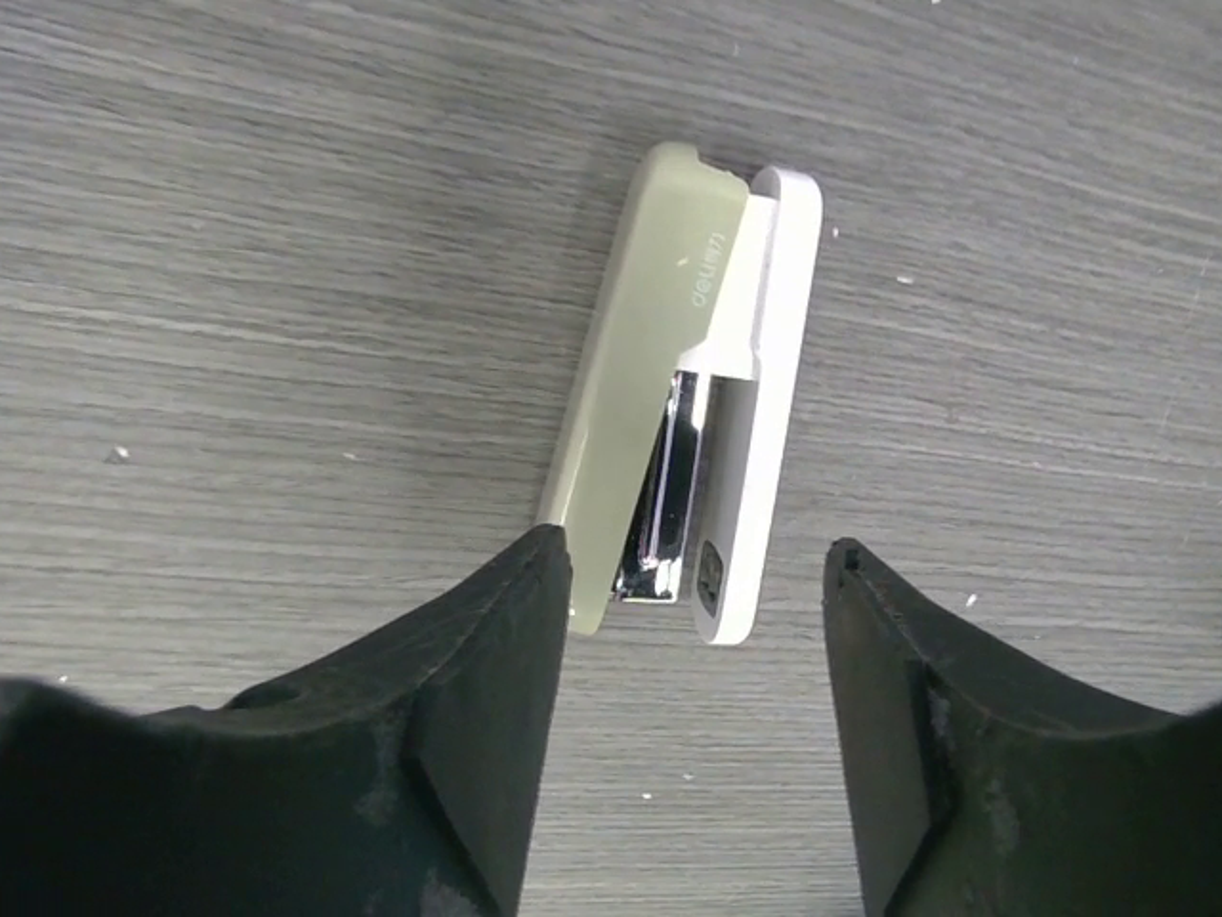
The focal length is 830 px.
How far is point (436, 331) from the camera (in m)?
0.18
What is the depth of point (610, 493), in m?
0.19
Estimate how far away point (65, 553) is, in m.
0.17
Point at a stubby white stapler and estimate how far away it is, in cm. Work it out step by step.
Position in the image: (690, 358)
Endpoints: (641, 602), (715, 169)
Size in the image = sqrt((715 - 641)^2 + (602 - 169)^2) = 439 px
True size: about 10.0 cm
Distance from the camera = focal length * true size / size in the image = 830 * 10.0 / 439 = 18.9 cm
